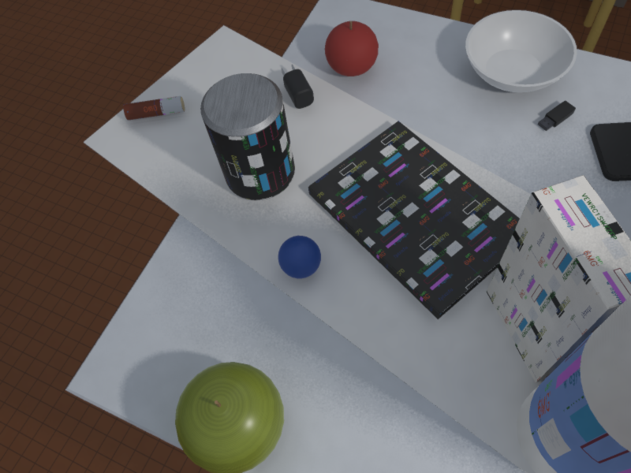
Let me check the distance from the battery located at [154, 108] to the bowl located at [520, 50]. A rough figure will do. 42 cm
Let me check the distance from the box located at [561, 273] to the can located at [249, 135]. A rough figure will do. 27 cm
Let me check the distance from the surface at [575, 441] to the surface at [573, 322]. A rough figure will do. 8 cm
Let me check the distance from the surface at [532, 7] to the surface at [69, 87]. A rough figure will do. 165 cm
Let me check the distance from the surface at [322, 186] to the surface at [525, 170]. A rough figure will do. 21 cm
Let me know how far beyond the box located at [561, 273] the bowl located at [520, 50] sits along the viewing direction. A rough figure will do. 28 cm
